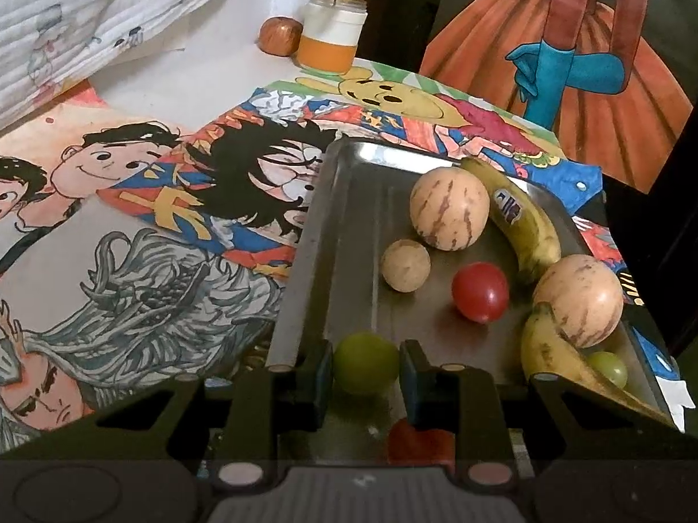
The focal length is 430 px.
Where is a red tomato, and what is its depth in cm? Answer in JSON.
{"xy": [480, 285], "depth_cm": 21.6}
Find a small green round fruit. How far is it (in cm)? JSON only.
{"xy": [366, 360], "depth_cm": 15.1}
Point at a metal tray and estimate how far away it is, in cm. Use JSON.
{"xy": [337, 293], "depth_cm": 21.8}
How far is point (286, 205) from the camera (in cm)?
27.2
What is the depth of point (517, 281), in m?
0.266
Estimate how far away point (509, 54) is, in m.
0.768
